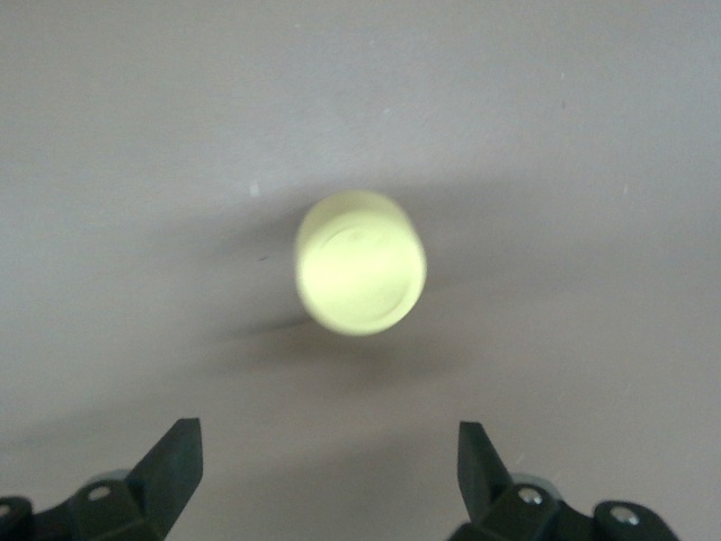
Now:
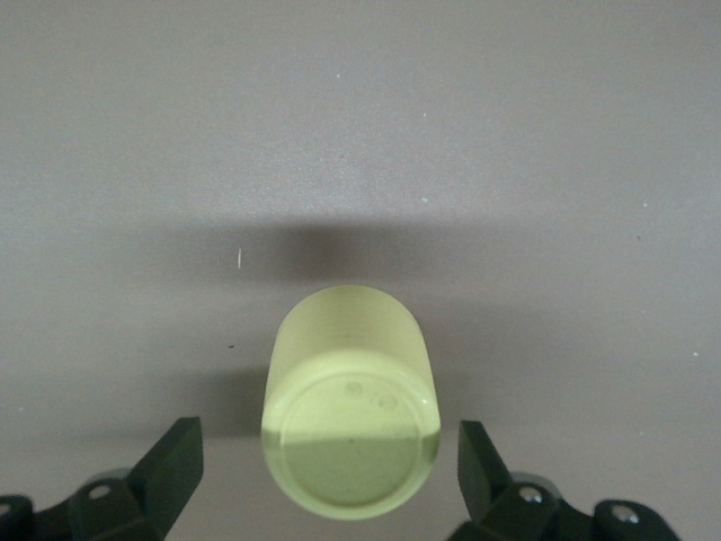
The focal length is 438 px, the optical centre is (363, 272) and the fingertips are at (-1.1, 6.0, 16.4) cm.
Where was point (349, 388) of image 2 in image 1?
[353, 236]
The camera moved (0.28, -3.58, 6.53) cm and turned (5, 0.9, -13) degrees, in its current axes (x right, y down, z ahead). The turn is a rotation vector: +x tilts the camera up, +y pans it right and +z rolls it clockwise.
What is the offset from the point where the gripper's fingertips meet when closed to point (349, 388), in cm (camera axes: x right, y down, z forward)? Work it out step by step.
Match in image 1: (353, 236)
Lens distortion: small
Without the rotation = (353, 236) rotated by (-5, -0.9, 13) degrees = (350, 272)
Parallax in y = 272 − 388 = -116 px
Pixels from centre = 272 − 272 = 0 px
Depth = (focal length × move down − pixels from centre × move ahead) / parallax = (438 × (-3.58) − 0 × 6.53) / (-116) = (-1568.04 − 0) / (-116) = -1568.04 / (-116) = 13.5 cm
Right of the camera = (x − centre x) × depth / focal length = (349 − 363) × 13.5 / 438 = -0.4 cm
Down from the camera = (y − centre y) × depth / focal length = (388 − 272) × 13.5 / 438 = 3.6 cm
Offset = (right, down, depth) − fingertips = (-0.4, 3.6, 13.5) − (-1.1, 6.0, 16.4) = (0.7, -2.4, -2.9) cm
Is that point where the fingertips would close? no
